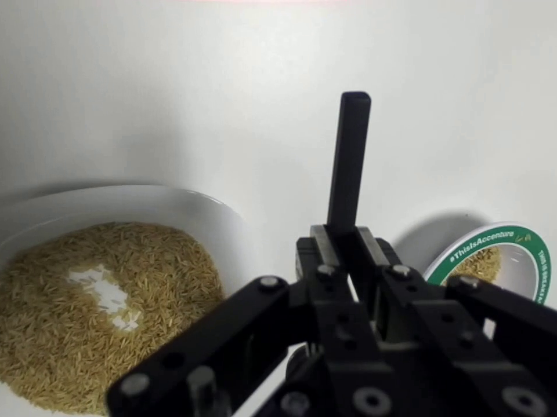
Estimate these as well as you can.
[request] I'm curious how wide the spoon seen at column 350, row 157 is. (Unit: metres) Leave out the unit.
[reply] 0.011
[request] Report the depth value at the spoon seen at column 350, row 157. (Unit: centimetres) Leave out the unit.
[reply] 15.9
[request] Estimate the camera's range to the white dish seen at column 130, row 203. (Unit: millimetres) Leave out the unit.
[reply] 276
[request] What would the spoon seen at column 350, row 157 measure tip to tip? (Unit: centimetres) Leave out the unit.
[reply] 5.5
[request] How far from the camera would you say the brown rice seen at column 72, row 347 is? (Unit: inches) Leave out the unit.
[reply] 11.4
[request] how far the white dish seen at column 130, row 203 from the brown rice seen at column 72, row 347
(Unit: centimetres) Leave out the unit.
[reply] 10.9
